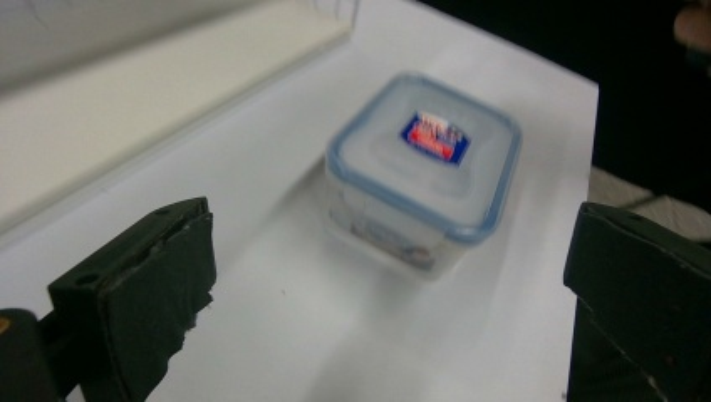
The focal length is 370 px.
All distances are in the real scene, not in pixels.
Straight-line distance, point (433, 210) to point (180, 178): 14.6 centimeters.
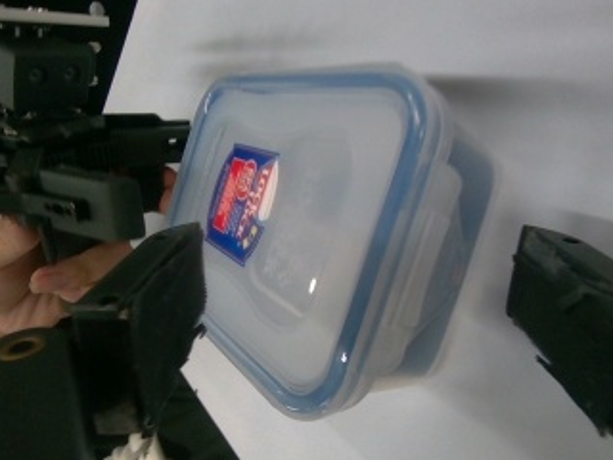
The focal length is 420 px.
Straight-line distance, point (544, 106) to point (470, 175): 2.9 centimeters.
